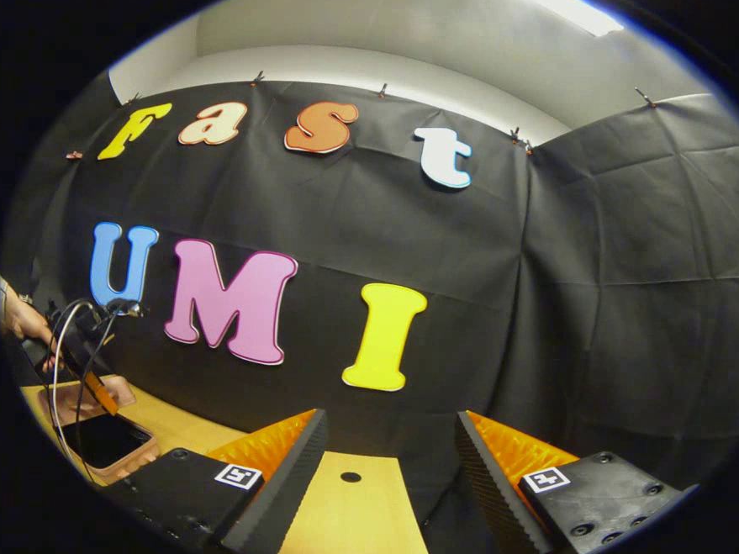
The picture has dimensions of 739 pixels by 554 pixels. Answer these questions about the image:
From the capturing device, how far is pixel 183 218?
2.006 ft

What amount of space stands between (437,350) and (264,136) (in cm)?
88.9

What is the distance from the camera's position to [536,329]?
0.640 meters

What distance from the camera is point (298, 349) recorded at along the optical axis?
0.627m

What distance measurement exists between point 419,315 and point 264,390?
473 millimetres

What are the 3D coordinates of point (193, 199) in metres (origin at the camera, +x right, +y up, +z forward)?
(-0.508, 0.257, 0.625)

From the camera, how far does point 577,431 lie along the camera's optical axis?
15.22 inches

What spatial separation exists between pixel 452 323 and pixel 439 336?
5.6cm

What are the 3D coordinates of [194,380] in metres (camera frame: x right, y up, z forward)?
(-0.514, -0.323, 0.602)

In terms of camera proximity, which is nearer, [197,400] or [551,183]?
[197,400]

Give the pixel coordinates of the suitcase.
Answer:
[105,443]

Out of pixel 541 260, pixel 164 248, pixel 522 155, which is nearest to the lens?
pixel 164 248

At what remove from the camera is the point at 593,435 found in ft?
1.109

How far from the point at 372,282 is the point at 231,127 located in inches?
29.96

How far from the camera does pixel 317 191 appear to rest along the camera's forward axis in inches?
27.04

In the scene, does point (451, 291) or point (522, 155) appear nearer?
point (451, 291)

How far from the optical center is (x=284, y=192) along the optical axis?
26.44 inches

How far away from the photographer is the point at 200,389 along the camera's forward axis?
60.7 cm
